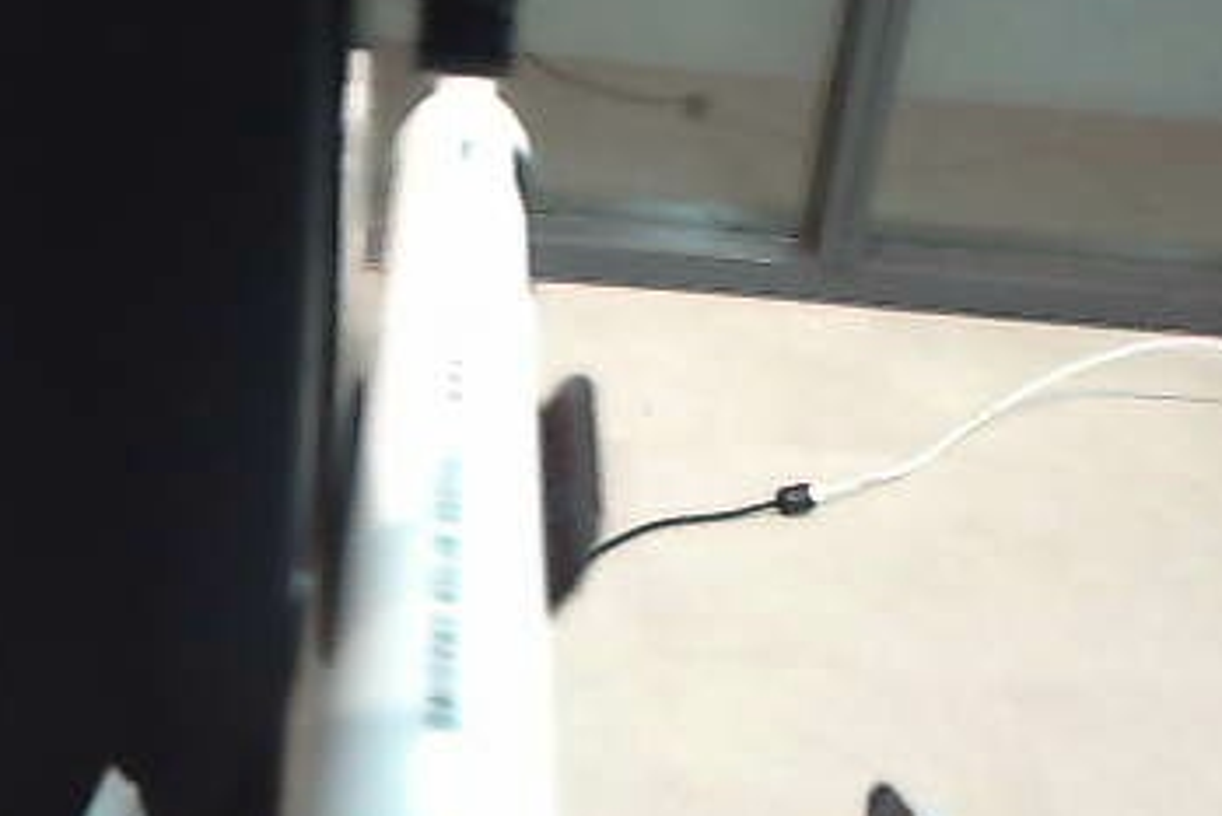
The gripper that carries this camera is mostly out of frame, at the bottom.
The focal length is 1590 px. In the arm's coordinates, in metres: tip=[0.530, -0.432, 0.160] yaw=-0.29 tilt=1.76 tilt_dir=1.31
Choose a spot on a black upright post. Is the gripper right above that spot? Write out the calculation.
Black upright post: at (40, 54)
Spot straight below the gripper: (501, 807)
Offset right in the image ≈ -0.031 m
Offset up in the image ≈ 0.009 m
Image right, in the arm's axes = (cos(yaw), sin(yaw)) = (cos(-0.29), sin(-0.29)) = (0.958, -0.286)
Image up, in the arm's axes = (-sin(yaw), cos(yaw)) = (0.286, 0.958)
Move = offset right × image right + offset up × image up = -0.031 × (0.958, -0.286) + 0.009 × (0.286, 0.958) = (-0.027, 0.017) m
New position = tip + move = (0.530, -0.432) + (-0.027, 0.017) = (0.503, -0.415) m
Distance to move = √((-0.027)² + 0.017²) = 0.032 m
Lined up (within 0.02 m)? 0.032 ≥ 0.02, so no
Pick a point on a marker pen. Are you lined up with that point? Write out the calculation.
Marker pen: at (439, 548)
Spot straight below the gripper: (501, 807)
Offset right in the image ≈ -0.006 m
Offset up in the image ≈ 0.015 m
Image right, in the arm's axes = (cos(yaw), sin(yaw)) = (cos(-0.29), sin(-0.29)) = (0.958, -0.286)
Image up, in the arm's axes = (-sin(yaw), cos(yaw)) = (0.286, 0.958)
Move = offset right × image right + offset up × image up = -0.006 × (0.958, -0.286) + 0.015 × (0.286, 0.958) = (-0.001, 0.016) m
New position = tip + move = (0.530, -0.432) + (-0.001, 0.016) = (0.529, -0.416) m
Distance to move = √((-0.001)² + 0.016²) = 0.016 m
Lined up (within 0.02 m)? 0.016 < 0.02, so yes
